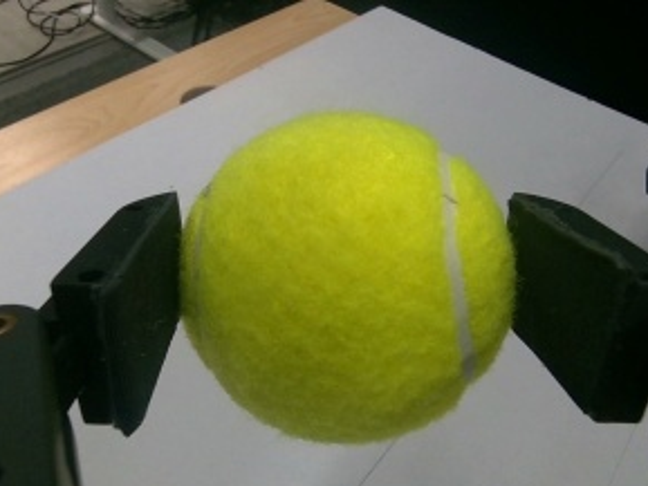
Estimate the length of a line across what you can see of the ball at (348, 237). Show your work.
Actual size ≈ 5.3 cm
Edge pixels: (348, 113), (348, 442)
Apparent size = 442 - 113 = 329 px
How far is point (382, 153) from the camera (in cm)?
7.1
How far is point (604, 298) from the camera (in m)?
0.078
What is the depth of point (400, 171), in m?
0.070
